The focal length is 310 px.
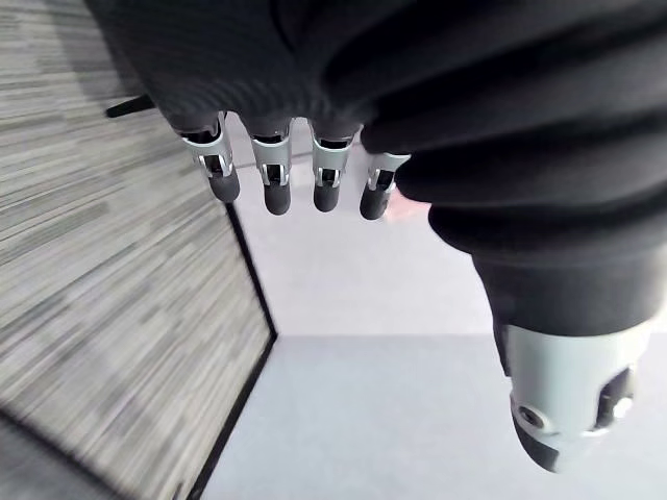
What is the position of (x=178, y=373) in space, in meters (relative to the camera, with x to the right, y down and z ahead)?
(-0.446, 0.308, 0.858)

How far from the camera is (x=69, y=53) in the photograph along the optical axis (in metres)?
0.659

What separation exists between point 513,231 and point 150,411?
3.095 feet

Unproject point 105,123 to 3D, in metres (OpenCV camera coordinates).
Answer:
(-0.543, -0.313, 0.722)

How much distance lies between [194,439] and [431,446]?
0.659 m

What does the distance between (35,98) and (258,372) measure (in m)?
0.914

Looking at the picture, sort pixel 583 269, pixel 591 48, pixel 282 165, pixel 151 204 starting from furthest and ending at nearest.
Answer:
pixel 151 204 → pixel 282 165 → pixel 583 269 → pixel 591 48

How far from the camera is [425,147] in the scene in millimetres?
65

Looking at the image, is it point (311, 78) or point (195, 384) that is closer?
point (311, 78)

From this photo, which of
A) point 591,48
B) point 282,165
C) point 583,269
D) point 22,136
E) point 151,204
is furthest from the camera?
point 151,204

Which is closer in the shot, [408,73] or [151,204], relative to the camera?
[408,73]

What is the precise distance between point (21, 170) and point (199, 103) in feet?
2.406

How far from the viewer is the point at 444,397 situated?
37.09 inches

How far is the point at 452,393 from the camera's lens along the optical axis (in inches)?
37.33

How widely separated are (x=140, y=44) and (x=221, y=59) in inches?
0.74

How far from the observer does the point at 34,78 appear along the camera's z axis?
0.593 metres

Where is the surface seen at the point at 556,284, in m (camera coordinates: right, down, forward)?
(0.048, 0.006, 0.071)

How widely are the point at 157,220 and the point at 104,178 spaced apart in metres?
0.155

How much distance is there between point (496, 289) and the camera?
0.276 feet

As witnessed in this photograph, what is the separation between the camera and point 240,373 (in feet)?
3.441

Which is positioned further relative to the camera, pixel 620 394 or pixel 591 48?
pixel 620 394

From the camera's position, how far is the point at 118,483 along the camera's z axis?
2.173 ft

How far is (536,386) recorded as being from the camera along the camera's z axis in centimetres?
9.4
